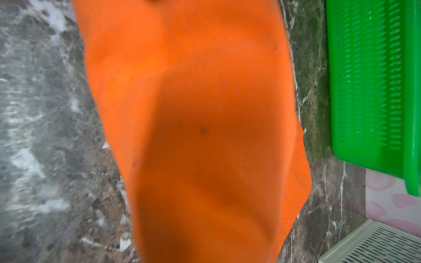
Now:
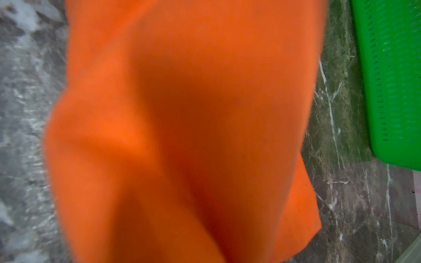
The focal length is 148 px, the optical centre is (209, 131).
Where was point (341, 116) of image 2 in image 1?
[308, 118]
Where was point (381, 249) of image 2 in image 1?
[331, 229]
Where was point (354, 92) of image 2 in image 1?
[322, 99]
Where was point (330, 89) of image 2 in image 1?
[301, 95]
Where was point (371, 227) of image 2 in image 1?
[324, 210]
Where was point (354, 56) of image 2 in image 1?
[325, 68]
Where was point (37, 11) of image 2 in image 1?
[65, 15]
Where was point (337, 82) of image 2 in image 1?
[307, 90]
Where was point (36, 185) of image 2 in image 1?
[61, 150]
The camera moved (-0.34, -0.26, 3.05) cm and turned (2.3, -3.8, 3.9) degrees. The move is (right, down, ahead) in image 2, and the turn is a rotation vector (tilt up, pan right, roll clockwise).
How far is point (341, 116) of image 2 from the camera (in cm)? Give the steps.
In image 1: (308, 118)
Lens distortion: small
Corrected for the turn = (308, 118) rotated by (-2.3, 3.8, -3.9) degrees = (321, 116)
Parallax in x = 321 - 341 = -20 px
Pixels from centre = 321 - 209 = 112 px
Depth = (focal length * move right - pixels from centre * move ahead) / parallax = (148 * (-0.34) - 112 * 3.05) / (-20) = (-50.32 - 341.6) / (-20) = -391.92 / (-20) = 19.6 cm
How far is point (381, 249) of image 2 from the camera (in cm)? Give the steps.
In image 1: (331, 229)
Lens distortion: small, but non-square pixels can throw off triangulation
Estimated depth: about 23.2 cm
